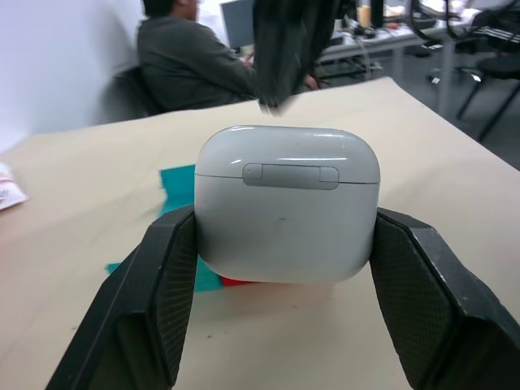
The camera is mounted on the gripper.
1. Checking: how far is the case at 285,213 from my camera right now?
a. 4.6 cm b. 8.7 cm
b
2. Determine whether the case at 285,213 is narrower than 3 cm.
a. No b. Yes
a
